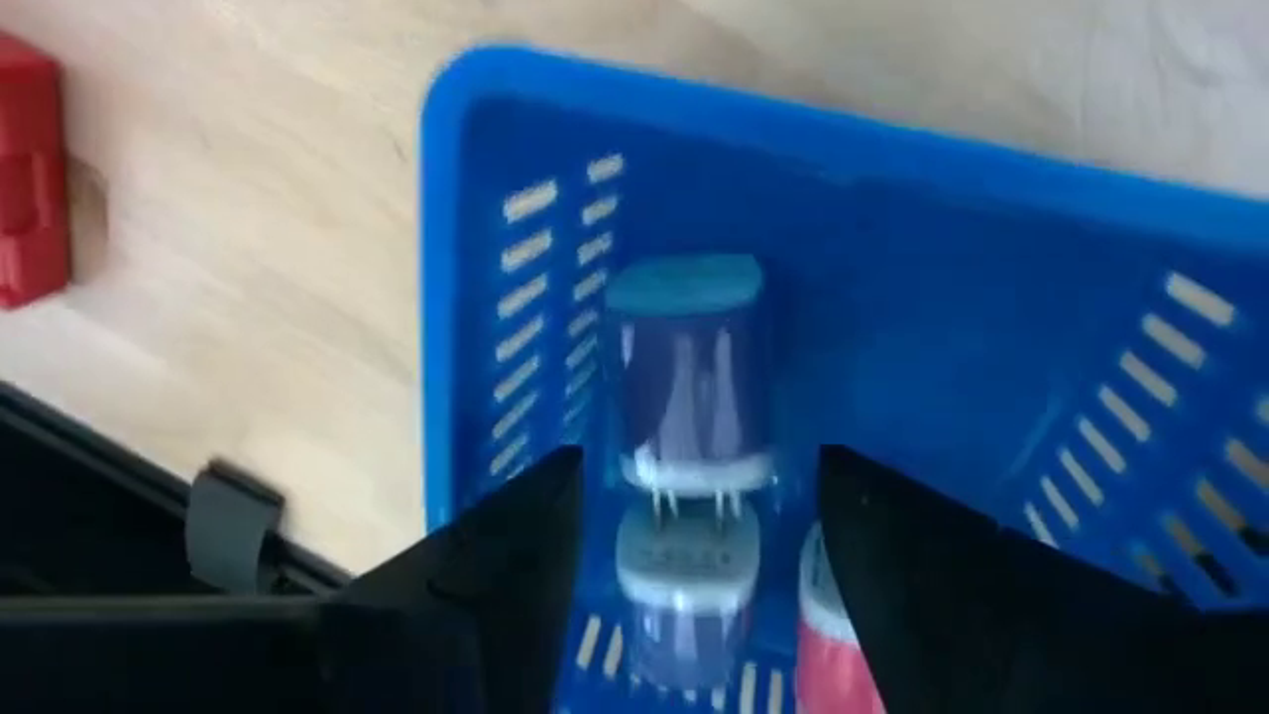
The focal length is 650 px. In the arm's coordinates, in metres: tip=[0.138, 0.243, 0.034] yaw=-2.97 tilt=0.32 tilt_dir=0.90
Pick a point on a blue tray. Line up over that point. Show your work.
Blue tray: at (952, 260)
Where the gripper would land: (699, 468)
Error right in the picture ≈ 0.039 m
Error up in the picture ≈ 0.026 m
Picture right, in the arm's axes = (cos(yaw), sin(yaw)) = (cos(-2.97), sin(-2.97)) = (-0.985, -0.171)
Picture up, in the arm's axes = (-sin(yaw), cos(yaw)) = (0.171, -0.985)
Move = error right · picture right + error up · picture up = 0.039 · (-0.985, -0.171) + 0.026 · (0.171, -0.985) = (-0.034, -0.032) m
Goal = tip + move = (0.138, 0.243) + (-0.034, -0.032) = (0.104, 0.211) m
Distance to move = √((-0.034)² + (-0.032)²) = 0.047 m
Lined up to begin with (within 0.02 m)? 0.047 ≥ 0.02, so no
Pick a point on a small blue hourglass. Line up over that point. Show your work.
Small blue hourglass: at (685, 405)
Where the gripper would land: (699, 468)
Error right in the picture ≈ -0.003 m
Error up in the picture ≈ 0.012 m
Picture right, in the arm's axes = (cos(yaw), sin(yaw)) = (cos(-2.97), sin(-2.97)) = (-0.985, -0.171)
Picture up, in the arm's axes = (-sin(yaw), cos(yaw)) = (0.171, -0.985)
Move = error right · picture right + error up · picture up = -0.003 · (-0.985, -0.171) + 0.012 · (0.171, -0.985) = (0.005, -0.011) m
Goal = tip + move = (0.138, 0.243) + (0.005, -0.011) = (0.143, 0.232) m
Distance to move = √(0.005² + (-0.011)²) = 0.012 m
Lined up to begin with (within 0.02 m)? 0.012 < 0.02, so yes
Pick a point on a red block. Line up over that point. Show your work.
Red block: at (30, 181)
Where the gripper would land: (699, 468)
Error right in the picture ≈ -0.164 m
Error up in the picture ≈ 0.028 m
Picture right, in the arm's axes = (cos(yaw), sin(yaw)) = (cos(-2.97), sin(-2.97)) = (-0.985, -0.171)
Picture up, in the arm's axes = (-sin(yaw), cos(yaw)) = (0.171, -0.985)
Move = error right · picture right + error up · picture up = -0.164 · (-0.985, -0.171) + 0.028 · (0.171, -0.985) = (0.166, 0.000) m
Goal = tip + move = (0.138, 0.243) + (0.166, 0.000) = (0.304, 0.243) m
Distance to move = √(0.166² + 0.000²) = 0.166 m
Lined up to begin with (within 0.02 m)? 0.166 ≥ 0.02, so no
